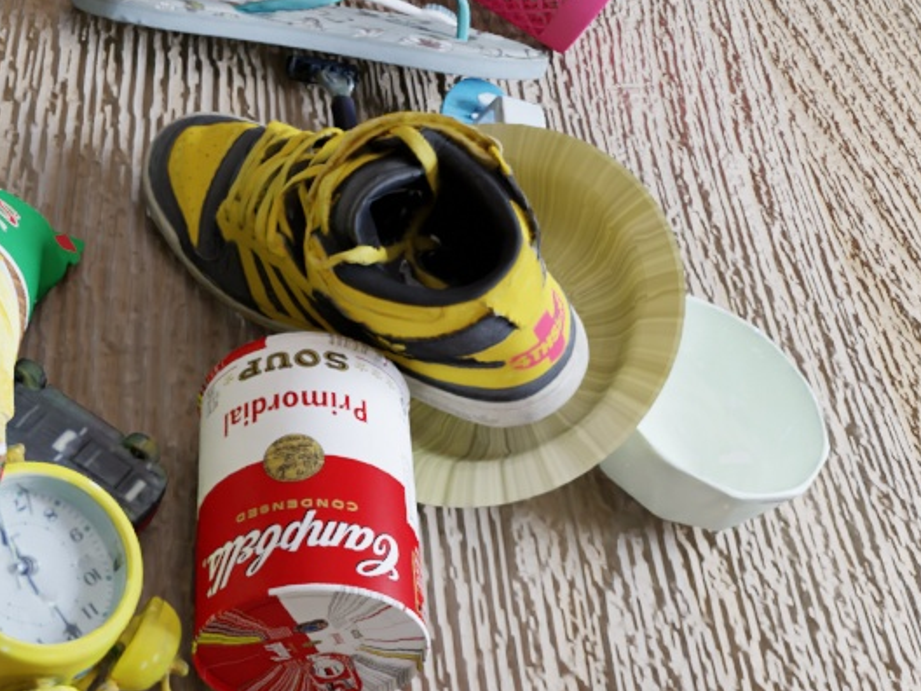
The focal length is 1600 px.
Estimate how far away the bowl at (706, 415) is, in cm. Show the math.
Edge pixels: (763, 332), (664, 519)
Physical span ≈ 9.9 cm
Span in pixels = √((763 - 664)² + (519 - 332)²) = 212 px
Depth = focal length × physical span / span in pixels = 1600 × 9.9 / 212 = 74.7 cm
